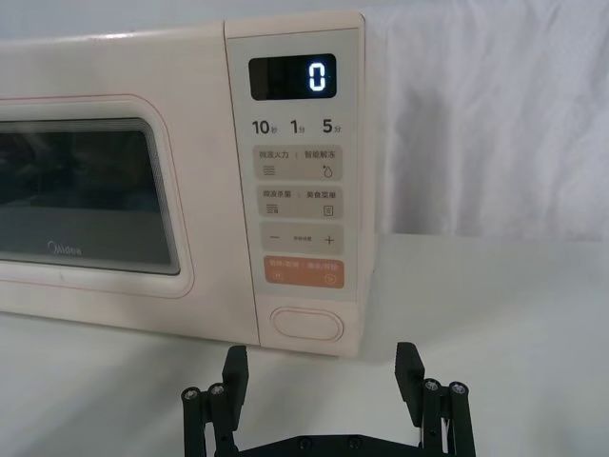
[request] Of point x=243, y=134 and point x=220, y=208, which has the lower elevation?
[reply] Point x=220, y=208.
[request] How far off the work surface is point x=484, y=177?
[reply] 2.4 inches.
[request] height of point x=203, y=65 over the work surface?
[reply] 9.0 inches.
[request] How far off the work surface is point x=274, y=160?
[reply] 6.7 inches.
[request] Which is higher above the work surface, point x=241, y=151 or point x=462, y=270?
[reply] Point x=241, y=151.
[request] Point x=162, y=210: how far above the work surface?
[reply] 5.1 inches.
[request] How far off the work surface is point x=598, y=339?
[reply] 0.0 inches.
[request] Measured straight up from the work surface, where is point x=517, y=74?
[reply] 7.9 inches.
